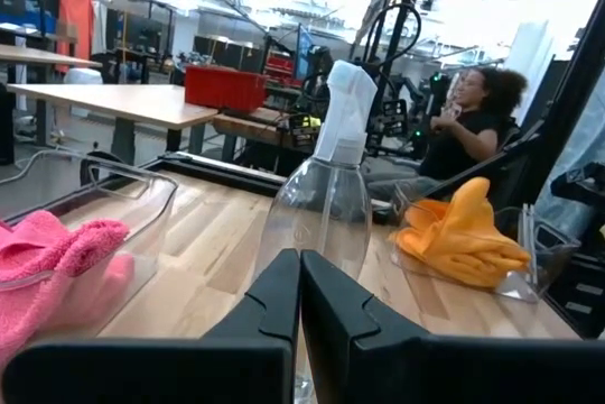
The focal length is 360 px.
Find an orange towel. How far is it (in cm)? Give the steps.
Pixel: (452, 239)
Edges: (435, 200), (484, 287)
Size in pixels = sqrt((484 - 435)**2 + (287 - 200)**2) = 100 px
True size ~ 16.5 cm
Depth = focal length * true size / size in pixels = 360 * 16.5 / 100 = 59.4 cm
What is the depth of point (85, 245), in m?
0.254
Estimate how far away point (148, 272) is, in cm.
42.1
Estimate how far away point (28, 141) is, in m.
3.396
